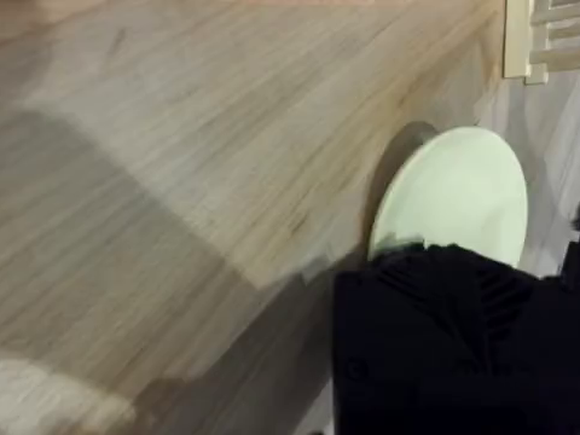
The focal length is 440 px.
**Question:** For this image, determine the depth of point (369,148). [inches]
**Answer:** Maybe 7.2 in.

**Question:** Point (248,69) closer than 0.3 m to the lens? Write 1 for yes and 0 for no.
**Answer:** 1

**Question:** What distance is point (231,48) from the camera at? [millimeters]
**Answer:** 124 mm or so.

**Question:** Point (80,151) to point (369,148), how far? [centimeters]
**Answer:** ~11.8 cm

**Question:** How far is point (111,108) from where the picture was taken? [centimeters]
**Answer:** It's 10.1 cm away.

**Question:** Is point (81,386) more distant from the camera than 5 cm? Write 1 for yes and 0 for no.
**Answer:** 1

